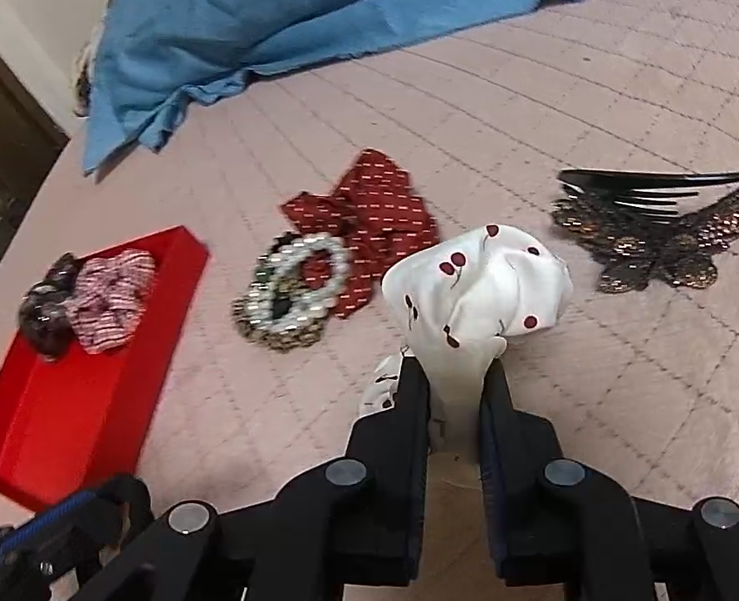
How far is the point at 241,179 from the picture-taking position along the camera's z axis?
43.7 cm

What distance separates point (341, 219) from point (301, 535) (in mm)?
237

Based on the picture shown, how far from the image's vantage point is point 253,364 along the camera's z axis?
301 mm

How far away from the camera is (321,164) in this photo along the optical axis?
386 millimetres

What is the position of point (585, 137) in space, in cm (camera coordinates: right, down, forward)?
(12.7, -9.5, 27.1)

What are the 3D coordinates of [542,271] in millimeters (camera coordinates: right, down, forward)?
(41, -6, 115)

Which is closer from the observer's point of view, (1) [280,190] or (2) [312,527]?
(2) [312,527]

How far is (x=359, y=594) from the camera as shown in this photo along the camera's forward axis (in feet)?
0.63

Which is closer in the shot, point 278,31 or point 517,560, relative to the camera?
point 517,560

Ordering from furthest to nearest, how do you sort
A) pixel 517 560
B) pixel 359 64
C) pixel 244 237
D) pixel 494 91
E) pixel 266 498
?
pixel 359 64
pixel 244 237
pixel 494 91
pixel 266 498
pixel 517 560

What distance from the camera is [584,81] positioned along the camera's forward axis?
29.5 cm

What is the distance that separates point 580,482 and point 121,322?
36.2 cm

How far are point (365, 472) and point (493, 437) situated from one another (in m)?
0.02

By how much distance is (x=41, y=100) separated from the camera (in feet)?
3.60

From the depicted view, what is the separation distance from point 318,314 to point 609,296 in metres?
0.15

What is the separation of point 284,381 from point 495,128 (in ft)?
0.68

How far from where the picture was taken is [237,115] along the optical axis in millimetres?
535

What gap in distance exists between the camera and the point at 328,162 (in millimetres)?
382

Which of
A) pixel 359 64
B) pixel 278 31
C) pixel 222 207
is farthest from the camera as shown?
pixel 278 31

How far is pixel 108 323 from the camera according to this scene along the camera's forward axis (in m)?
0.36

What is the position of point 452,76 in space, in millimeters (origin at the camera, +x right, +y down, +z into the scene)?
(62, -174, 368)

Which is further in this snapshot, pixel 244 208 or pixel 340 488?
pixel 244 208

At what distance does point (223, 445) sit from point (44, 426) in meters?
0.23
